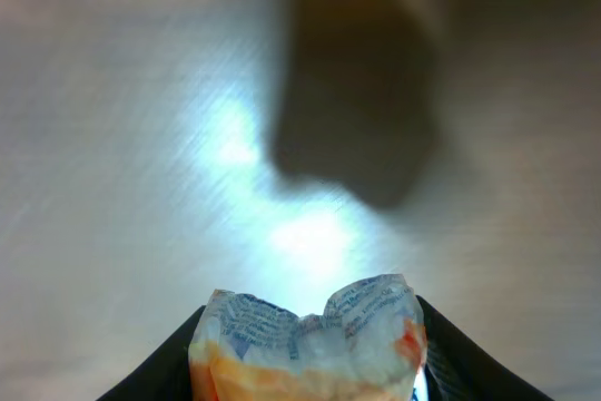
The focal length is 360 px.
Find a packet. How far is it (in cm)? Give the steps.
Location: (269, 355)
Opposite edges: (193, 338), (425, 338)
Span in the image = 425 - 193 = 232 px
Real span ≈ 4.7 cm
Depth = focal length · real span / span in the image = 360 · 4.7 / 232 = 7.3 cm
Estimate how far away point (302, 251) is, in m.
0.14
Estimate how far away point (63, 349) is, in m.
0.20
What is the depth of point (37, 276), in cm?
16.5
